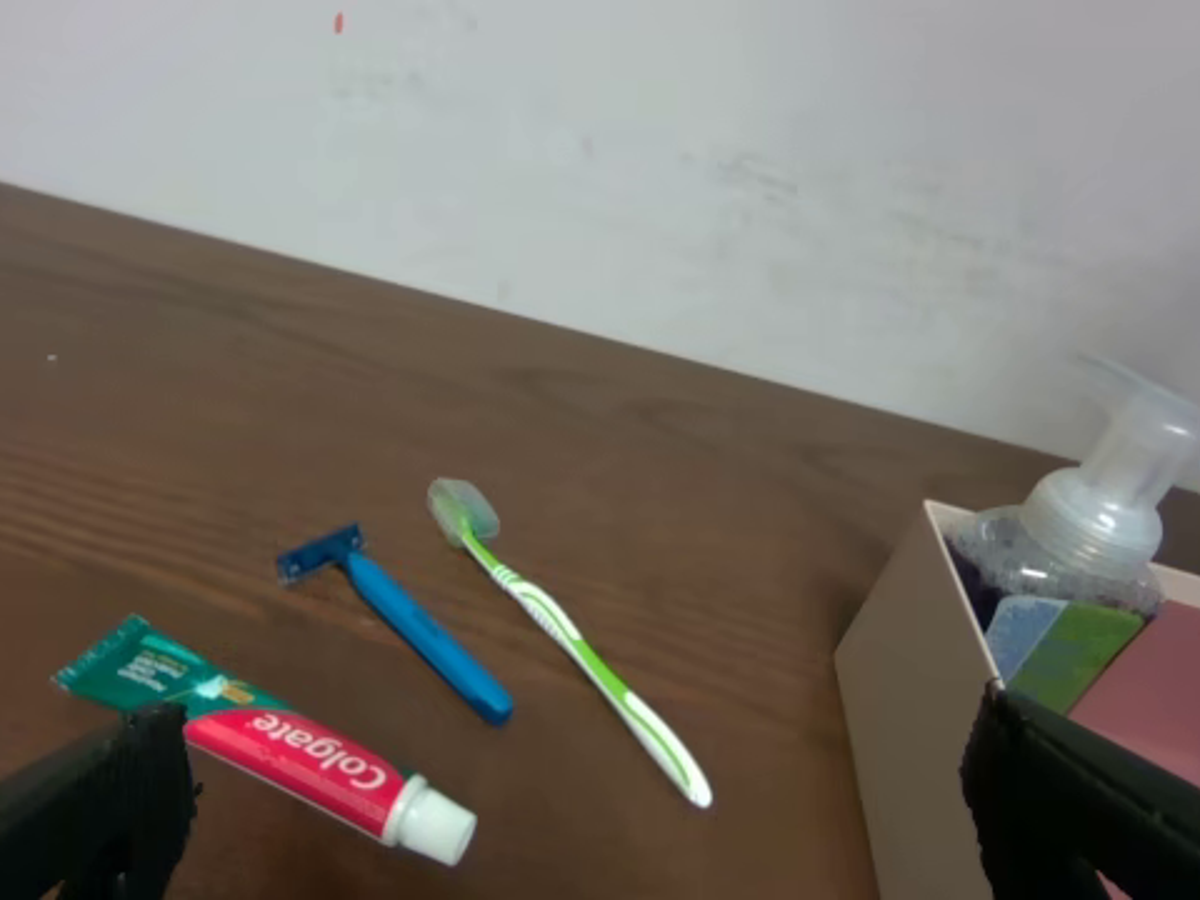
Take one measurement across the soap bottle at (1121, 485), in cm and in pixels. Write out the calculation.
True span ≈ 8.3 cm
Edge pixels: (1032, 597), (1188, 402)
Span in the image = √((1188 - 1032)² + (597 - 402)²) = 250 px
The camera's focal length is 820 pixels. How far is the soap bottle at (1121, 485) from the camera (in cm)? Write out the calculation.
Depth = focal length × true span / span in the image = 820 × 8.3 / 250 = 27.2 cm
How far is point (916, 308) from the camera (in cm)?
59.3
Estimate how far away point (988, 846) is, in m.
0.091
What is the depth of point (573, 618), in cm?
36.1
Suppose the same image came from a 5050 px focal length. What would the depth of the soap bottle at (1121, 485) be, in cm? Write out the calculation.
Depth = focal length × true span / span in the image = 5050 × 8.3 / 250 = 167.7 cm
